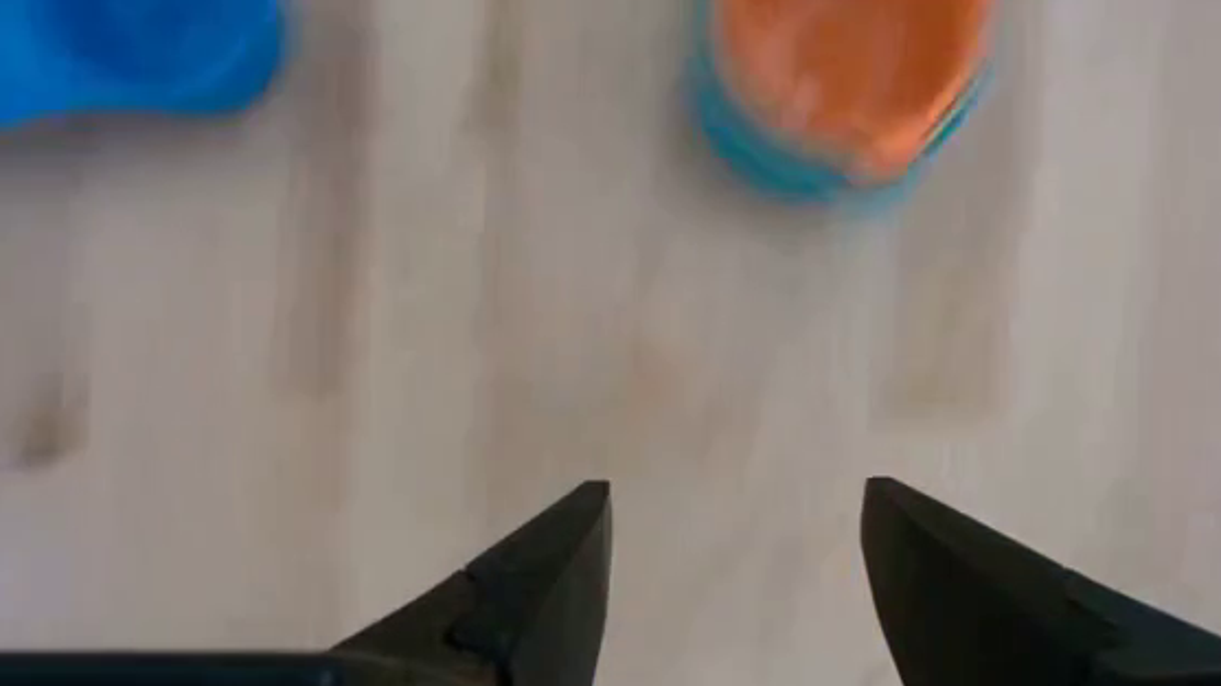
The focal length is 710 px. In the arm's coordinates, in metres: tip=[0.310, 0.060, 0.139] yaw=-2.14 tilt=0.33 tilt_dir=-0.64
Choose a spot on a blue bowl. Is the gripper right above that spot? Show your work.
Blue bowl: at (71, 49)
Going straight down, the gripper lands at: (685, 424)
Error right in the picture: about -0.185 m
Error up in the picture: about 0.114 m
Picture right, in the arm's axes = (cos(yaw), sin(yaw)) = (cos(-2.14), sin(-2.14)) = (-0.539, -0.842)
Picture up, in the arm's axes = (-sin(yaw), cos(yaw)) = (0.842, -0.539)
Move = error right * picture right + error up * picture up = -0.185 * (-0.539, -0.842) + 0.114 * (0.842, -0.539) = (0.196, 0.094) m
Target = tip + move = (0.310, 0.060) + (0.196, 0.094) = (0.506, 0.154) m
Length of the move = sqrt(0.196^2 + 0.094^2) = 0.217 m
Lined up (within 0.02 m)? 0.217 >= 0.02, so no
